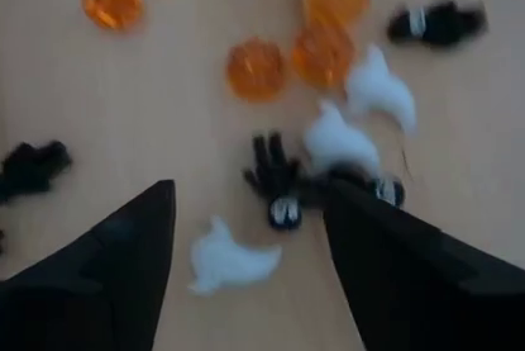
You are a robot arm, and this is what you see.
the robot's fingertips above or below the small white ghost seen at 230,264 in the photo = above
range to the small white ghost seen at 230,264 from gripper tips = 0.040 m
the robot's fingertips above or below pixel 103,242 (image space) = above
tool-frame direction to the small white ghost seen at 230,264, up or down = down
